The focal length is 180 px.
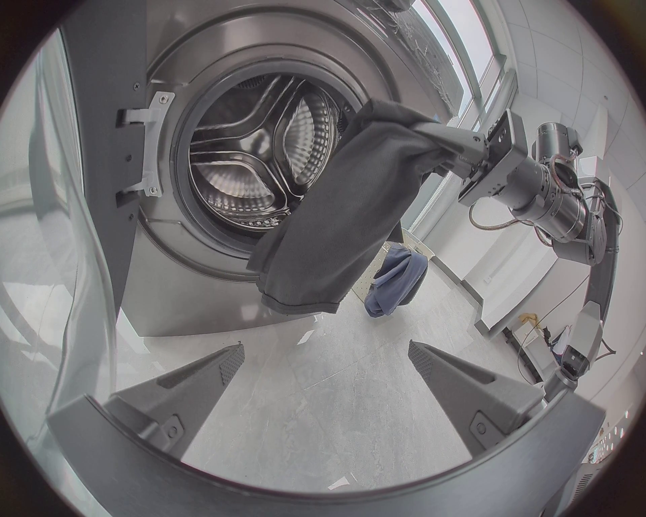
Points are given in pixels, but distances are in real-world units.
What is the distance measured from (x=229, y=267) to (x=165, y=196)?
0.171 metres

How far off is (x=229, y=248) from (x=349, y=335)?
562 mm

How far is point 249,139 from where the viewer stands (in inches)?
15.53

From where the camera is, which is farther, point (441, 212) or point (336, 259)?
point (441, 212)

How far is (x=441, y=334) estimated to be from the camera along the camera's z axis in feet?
3.066

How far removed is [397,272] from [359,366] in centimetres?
37.9

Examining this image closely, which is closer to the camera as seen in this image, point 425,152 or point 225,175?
point 425,152

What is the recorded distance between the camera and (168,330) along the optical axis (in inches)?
12.96

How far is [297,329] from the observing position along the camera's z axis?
58.3cm

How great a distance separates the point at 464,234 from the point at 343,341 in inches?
81.57

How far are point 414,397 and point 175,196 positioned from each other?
903 mm

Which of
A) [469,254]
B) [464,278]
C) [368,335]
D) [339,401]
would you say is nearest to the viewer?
[339,401]

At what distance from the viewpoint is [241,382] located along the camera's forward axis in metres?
0.368

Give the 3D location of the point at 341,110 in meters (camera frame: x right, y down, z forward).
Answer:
(0.031, -0.240, 0.230)

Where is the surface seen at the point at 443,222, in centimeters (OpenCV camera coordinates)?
(148.8, -43.8, 187.1)

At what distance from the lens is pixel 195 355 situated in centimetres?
36.1

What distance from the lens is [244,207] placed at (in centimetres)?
50.9

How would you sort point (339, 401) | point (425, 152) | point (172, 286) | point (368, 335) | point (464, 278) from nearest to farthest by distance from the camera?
point (425, 152), point (172, 286), point (339, 401), point (368, 335), point (464, 278)

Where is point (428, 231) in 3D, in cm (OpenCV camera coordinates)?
(128.4, -32.4, 190.3)

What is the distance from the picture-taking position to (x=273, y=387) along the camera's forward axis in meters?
0.395

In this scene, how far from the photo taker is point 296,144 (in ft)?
1.540

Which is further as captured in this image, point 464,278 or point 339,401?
point 464,278

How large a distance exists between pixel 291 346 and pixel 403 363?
0.498 meters
